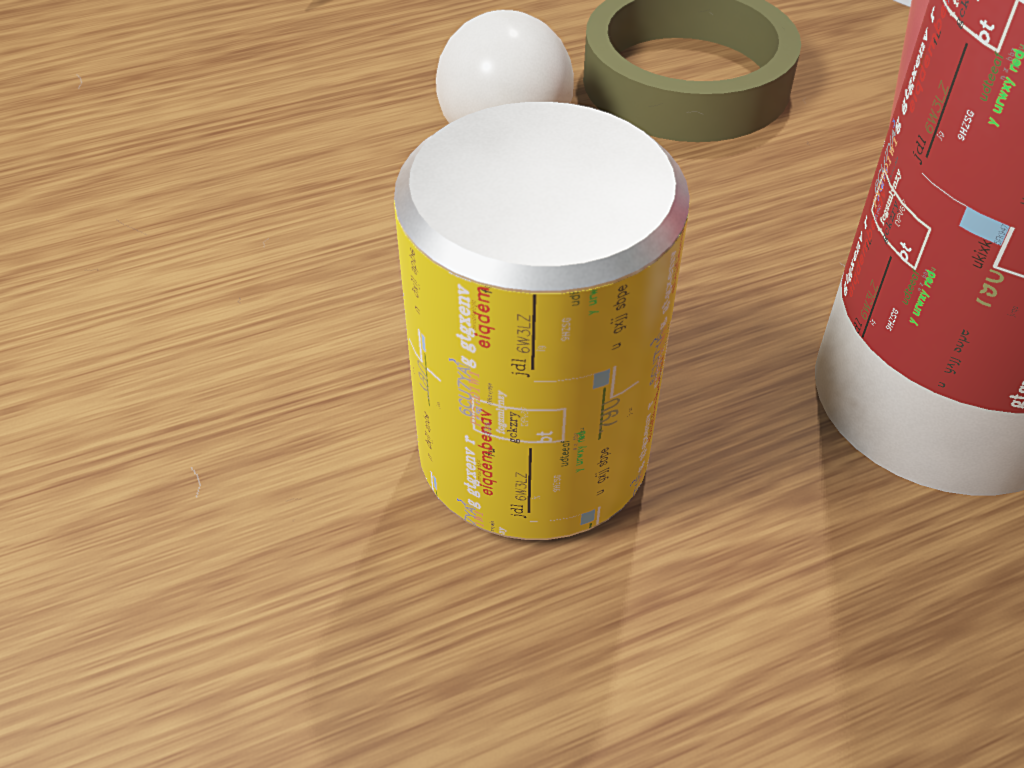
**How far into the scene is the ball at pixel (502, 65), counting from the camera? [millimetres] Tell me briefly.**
I'd estimate 411 millimetres.

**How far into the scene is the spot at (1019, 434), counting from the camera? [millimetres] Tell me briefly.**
I'd estimate 313 millimetres.

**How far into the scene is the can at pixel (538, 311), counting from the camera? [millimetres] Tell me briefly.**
I'd estimate 247 millimetres.

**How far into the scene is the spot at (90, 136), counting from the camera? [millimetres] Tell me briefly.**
I'd estimate 461 millimetres.

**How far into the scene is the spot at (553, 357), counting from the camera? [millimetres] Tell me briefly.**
I'd estimate 259 millimetres.

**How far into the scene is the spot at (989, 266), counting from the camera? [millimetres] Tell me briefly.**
I'd estimate 274 millimetres.

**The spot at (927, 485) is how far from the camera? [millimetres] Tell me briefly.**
Depth: 337 millimetres.

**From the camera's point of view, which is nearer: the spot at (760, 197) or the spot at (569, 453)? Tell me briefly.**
I'd say the spot at (569, 453).

